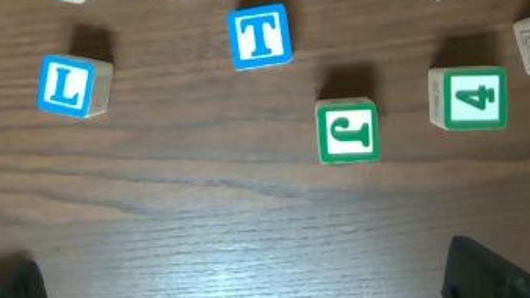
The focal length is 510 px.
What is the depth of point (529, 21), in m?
0.253
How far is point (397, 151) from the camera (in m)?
0.287
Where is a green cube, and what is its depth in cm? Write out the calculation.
Pixel: (345, 116)
Edge pixels: (345, 99), (350, 162)
Apparent span = √((350 - 345)² + (162 - 99)²) = 63 px
True span ≈ 3.2 cm
Depth = focal length · true span / apparent span = 510 · 3.2 / 63 = 25.9 cm
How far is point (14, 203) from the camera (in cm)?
32.2
